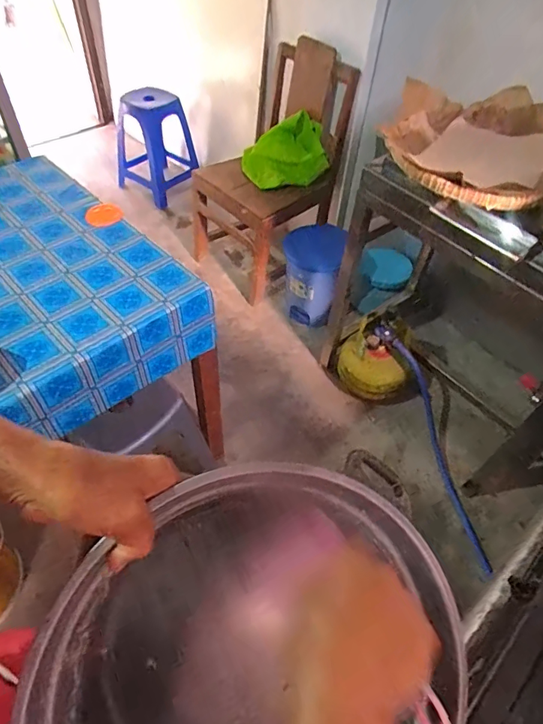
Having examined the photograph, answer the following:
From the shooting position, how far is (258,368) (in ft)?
5.422

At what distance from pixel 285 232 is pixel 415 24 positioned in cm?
75.8

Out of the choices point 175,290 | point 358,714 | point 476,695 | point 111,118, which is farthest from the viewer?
point 111,118

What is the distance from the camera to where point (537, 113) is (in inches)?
43.13

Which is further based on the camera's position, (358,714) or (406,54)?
(406,54)

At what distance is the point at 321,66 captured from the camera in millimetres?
1514

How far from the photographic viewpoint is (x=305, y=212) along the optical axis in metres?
1.736

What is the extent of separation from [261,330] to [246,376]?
0.229m

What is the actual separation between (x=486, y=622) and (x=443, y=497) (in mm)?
615

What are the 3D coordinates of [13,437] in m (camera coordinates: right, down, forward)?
(-0.155, 0.046, 0.269)

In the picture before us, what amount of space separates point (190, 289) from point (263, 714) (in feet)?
2.216

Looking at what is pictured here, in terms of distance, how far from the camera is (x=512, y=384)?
1.897m

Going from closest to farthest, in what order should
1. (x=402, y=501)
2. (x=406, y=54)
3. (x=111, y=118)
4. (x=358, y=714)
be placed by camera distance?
(x=358, y=714), (x=402, y=501), (x=406, y=54), (x=111, y=118)

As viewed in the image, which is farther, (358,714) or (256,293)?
(256,293)

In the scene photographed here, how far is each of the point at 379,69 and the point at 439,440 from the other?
4.122 feet

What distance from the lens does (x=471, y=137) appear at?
1.144m

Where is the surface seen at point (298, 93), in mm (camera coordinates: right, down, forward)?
(94, -952, 1581)

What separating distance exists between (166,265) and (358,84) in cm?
109.6

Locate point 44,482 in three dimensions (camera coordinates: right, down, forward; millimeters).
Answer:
(-132, 70, 260)

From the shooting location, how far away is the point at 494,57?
1401 millimetres

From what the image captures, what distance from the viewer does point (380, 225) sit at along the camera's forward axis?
1249 millimetres

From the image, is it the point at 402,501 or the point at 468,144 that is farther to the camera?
the point at 468,144

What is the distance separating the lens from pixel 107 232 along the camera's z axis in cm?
97.1
